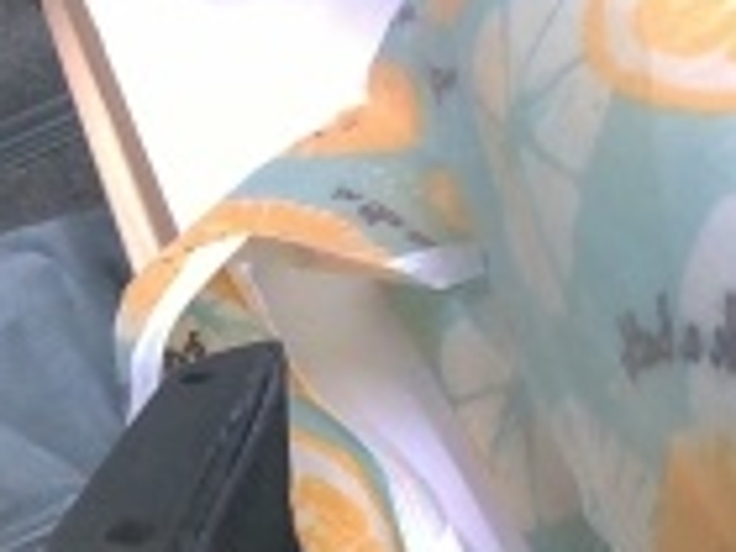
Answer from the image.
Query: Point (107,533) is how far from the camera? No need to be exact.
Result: about 73 mm
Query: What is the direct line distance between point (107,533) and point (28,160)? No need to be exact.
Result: about 1358 mm
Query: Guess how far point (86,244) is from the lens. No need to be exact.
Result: about 385 mm
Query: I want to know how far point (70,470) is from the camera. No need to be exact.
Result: about 323 mm
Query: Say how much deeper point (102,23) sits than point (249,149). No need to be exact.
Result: about 44 mm
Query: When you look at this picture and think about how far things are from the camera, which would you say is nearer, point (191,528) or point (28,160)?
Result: point (191,528)
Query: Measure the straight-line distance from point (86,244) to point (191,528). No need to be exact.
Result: about 322 mm
